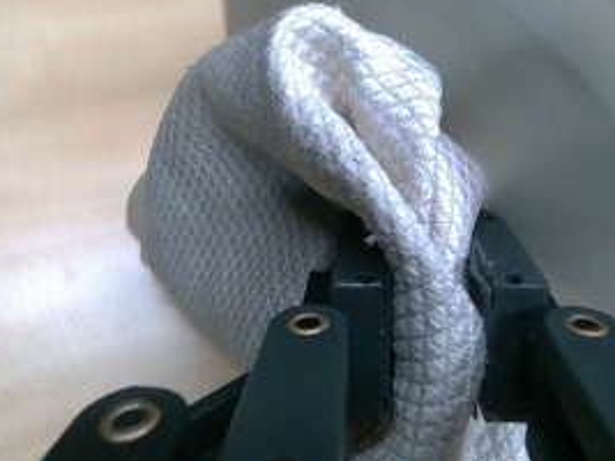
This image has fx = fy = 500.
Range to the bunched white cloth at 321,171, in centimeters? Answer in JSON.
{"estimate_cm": 9.0}
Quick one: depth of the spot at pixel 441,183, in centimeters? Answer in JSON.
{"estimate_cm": 8.8}
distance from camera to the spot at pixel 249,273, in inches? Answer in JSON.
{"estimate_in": 4.8}
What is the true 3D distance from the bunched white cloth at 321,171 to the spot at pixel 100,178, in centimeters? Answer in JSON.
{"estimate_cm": 17.8}
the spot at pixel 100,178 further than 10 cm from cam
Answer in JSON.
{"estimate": true}
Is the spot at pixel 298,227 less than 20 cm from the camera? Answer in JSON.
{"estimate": true}
